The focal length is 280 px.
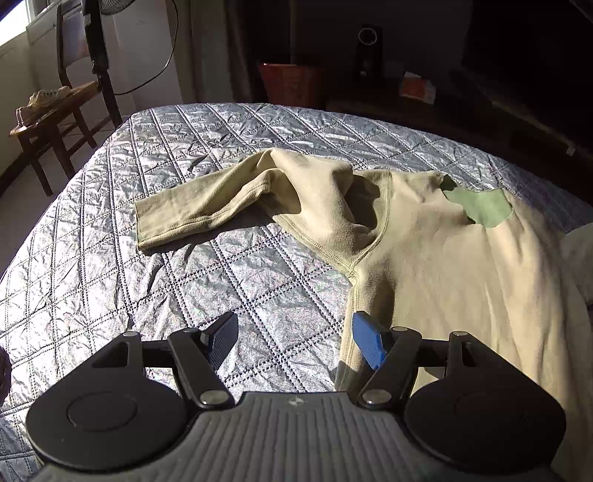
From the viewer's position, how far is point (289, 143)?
1.172 ft

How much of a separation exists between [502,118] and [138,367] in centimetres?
101.4

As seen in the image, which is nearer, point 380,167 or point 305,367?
point 305,367

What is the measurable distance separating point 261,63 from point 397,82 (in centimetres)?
49.9

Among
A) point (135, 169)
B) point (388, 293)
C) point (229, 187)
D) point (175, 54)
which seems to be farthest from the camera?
point (175, 54)

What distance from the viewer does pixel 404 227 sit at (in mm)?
261

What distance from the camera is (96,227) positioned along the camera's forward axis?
26.7cm

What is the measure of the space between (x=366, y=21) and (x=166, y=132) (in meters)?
0.845

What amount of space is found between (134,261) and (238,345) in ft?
0.459

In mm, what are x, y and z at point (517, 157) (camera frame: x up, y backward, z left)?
(321, -667, -761)

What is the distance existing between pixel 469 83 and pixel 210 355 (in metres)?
1.140

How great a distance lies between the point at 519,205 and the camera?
273 mm

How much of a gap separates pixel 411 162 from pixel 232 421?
1.212ft

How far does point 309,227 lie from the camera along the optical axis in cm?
26.1

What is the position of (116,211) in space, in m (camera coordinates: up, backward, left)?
(0.048, -0.284, 0.221)

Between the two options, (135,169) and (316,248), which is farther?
(135,169)

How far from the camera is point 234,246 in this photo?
0.252 m

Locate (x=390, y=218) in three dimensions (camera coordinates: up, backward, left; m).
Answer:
(0.033, -0.269, -0.098)

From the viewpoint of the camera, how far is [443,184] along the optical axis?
0.300m

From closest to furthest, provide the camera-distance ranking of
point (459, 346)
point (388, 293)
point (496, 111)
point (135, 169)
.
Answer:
point (459, 346) → point (388, 293) → point (135, 169) → point (496, 111)

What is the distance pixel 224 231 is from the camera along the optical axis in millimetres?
263

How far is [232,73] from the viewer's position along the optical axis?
0.850 m

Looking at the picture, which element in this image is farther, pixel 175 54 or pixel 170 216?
pixel 175 54
